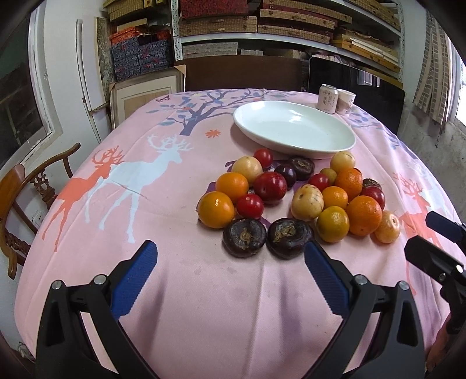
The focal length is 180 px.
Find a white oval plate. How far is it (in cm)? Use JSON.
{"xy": [288, 128], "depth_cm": 35.9}
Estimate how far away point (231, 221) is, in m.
0.180
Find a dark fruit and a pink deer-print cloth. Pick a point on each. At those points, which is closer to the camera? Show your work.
Dark fruit: at (245, 236), depth ≈ 16.3 cm
Pink deer-print cloth: at (209, 313), depth ≈ 12.5 cm
Compare the depths: 12.5 < 16.3
Closer to the camera: pink deer-print cloth
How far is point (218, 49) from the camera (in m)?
0.970
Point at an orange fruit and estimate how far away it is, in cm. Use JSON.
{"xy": [363, 209], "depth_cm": 15.3}
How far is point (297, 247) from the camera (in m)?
0.152
